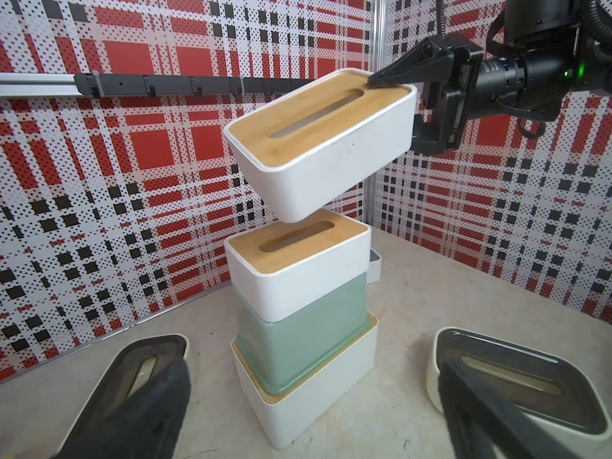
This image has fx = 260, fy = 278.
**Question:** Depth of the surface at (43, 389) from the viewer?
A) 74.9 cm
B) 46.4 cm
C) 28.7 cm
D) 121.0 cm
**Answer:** B

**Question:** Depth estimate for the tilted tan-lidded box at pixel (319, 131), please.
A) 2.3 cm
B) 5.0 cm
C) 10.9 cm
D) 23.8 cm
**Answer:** D

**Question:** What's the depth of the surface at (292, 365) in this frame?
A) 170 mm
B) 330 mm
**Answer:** B

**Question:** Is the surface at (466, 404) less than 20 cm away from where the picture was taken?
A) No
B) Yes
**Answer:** B

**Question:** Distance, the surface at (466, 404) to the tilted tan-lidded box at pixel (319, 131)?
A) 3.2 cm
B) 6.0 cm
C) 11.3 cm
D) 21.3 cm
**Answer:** D

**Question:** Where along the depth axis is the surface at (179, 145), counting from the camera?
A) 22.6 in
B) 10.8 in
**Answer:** A

